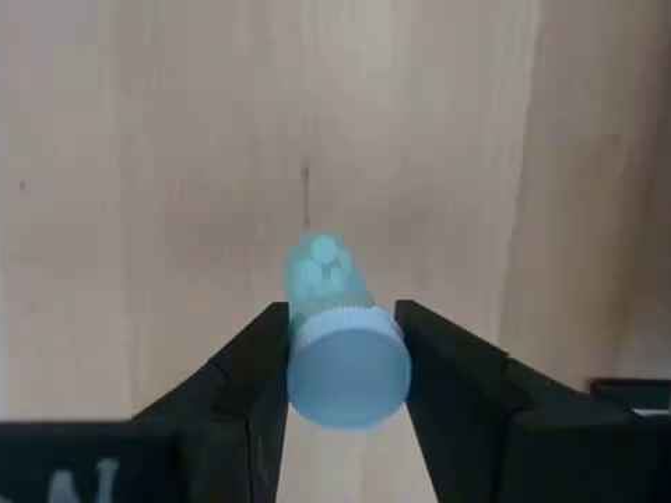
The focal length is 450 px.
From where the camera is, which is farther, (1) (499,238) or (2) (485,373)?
(1) (499,238)

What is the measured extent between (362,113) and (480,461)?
11.5 cm

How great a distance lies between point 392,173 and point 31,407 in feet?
0.538

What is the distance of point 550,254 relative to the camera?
0.165 metres

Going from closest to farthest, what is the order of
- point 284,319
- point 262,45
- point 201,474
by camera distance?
point 201,474
point 284,319
point 262,45

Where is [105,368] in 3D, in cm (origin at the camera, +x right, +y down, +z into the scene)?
(-8.8, 4.4, 16.5)

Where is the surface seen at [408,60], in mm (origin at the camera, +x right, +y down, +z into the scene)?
(24, -62, 149)

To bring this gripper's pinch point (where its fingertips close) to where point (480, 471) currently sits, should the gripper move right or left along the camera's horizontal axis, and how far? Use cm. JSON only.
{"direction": "right", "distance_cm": 1.9}

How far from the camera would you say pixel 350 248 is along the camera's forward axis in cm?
16.1

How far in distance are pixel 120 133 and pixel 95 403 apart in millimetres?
103

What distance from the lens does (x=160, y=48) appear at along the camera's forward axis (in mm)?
143

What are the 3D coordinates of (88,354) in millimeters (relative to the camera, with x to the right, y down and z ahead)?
(-94, 39, 164)

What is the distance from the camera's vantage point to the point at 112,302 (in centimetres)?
16.0

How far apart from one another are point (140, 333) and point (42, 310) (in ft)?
0.123

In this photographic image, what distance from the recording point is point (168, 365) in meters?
0.166

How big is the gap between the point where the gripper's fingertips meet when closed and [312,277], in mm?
18

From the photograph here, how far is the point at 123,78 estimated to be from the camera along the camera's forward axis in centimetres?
14.4

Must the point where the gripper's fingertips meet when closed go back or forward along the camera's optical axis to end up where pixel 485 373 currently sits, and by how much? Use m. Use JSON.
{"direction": "back", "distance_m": 0.039}

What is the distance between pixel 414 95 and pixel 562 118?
0.165ft

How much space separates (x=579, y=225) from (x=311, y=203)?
0.308ft

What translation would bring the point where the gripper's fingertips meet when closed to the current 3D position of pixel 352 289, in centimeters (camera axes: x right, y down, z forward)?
(0.3, -0.8, 0.6)

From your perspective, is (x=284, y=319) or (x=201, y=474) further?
(x=284, y=319)

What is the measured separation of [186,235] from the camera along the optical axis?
15.7 centimetres

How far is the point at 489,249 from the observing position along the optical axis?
0.164 m

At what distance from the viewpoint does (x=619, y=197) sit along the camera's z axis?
0.162 m

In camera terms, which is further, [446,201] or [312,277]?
[446,201]

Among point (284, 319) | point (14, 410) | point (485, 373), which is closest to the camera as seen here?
point (485, 373)
